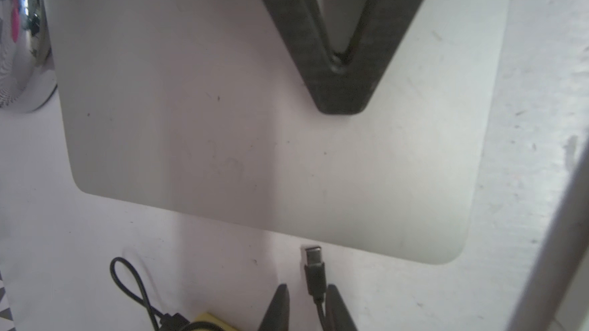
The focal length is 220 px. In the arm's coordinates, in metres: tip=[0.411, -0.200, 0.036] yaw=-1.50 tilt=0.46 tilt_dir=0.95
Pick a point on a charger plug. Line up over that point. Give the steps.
Charger plug: at (315, 269)
Where the gripper would land: (302, 261)
Gap right in the image ≈ 0.007 m
Gap up in the image ≈ 0.001 m
Image right, in the arm's axes = (cos(yaw), sin(yaw)) = (cos(-1.50), sin(-1.50)) = (0.071, -0.997)
Image up, in the arm's axes = (-sin(yaw), cos(yaw)) = (0.997, 0.071)
Move = gap right · image right + gap up · image up = 0.007 · (0.071, -0.997) + 0.001 · (0.997, 0.071) = (0.001, -0.007) m
New position = tip + move = (0.411, -0.200) + (0.001, -0.007) = (0.412, -0.207) m
Length of the move = √(0.001² + (-0.007)²) = 0.007 m
Lined up to begin with (within 0.02 m)? 0.007 < 0.02, so yes
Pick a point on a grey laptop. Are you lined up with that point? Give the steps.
Grey laptop: at (235, 120)
Where the gripper would land: (302, 261)
Gap right in the image ≈ -0.029 m
Gap up in the image ≈ 0.063 m
Image right, in the arm's axes = (cos(yaw), sin(yaw)) = (cos(-1.50), sin(-1.50)) = (0.071, -0.997)
Image up, in the arm's axes = (-sin(yaw), cos(yaw)) = (0.997, 0.071)
Move = gap right · image right + gap up · image up = -0.029 · (0.071, -0.997) + 0.063 · (0.997, 0.071) = (0.061, 0.033) m
New position = tip + move = (0.411, -0.200) + (0.061, 0.033) = (0.472, -0.167) m
Length of the move = √(0.061² + 0.033²) = 0.069 m
Lined up (within 0.02 m)? 0.069 ≥ 0.02, so no
